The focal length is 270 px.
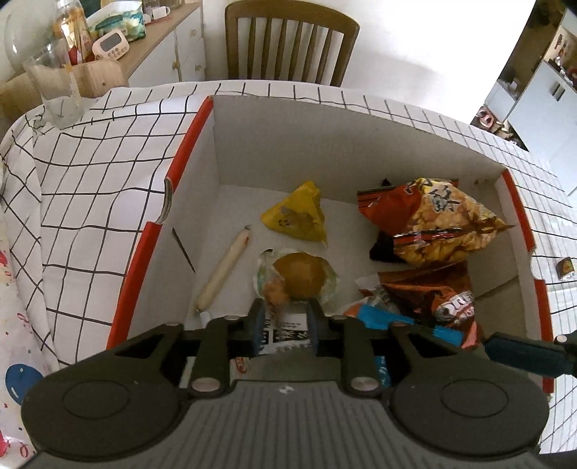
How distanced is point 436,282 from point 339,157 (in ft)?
0.415

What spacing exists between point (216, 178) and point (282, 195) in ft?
0.213

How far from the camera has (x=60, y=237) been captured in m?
0.215

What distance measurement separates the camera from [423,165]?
8.18 inches

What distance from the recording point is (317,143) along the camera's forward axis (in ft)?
0.683

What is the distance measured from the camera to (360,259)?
9.39 inches

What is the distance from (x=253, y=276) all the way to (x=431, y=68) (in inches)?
44.40

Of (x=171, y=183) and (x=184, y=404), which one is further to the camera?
(x=171, y=183)

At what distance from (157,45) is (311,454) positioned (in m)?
0.644

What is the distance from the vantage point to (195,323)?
195 mm

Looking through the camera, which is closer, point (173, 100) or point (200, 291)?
point (200, 291)

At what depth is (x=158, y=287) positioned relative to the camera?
0.445 ft

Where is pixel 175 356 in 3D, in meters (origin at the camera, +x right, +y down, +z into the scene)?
(-0.036, 0.038, 0.078)

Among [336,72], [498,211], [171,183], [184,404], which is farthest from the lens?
[336,72]

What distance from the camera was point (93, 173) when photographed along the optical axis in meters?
0.256

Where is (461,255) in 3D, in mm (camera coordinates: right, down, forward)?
(125, 11, 163)

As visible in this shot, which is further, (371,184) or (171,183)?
(371,184)

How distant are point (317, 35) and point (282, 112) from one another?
0.781 metres

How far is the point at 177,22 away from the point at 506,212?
0.764 metres

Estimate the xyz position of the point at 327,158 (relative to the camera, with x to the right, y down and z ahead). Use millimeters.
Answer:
(35, -69, 221)

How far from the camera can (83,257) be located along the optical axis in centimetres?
20.9

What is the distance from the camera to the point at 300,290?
196 mm

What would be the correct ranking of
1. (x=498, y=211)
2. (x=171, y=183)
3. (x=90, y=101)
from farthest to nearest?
(x=90, y=101)
(x=498, y=211)
(x=171, y=183)
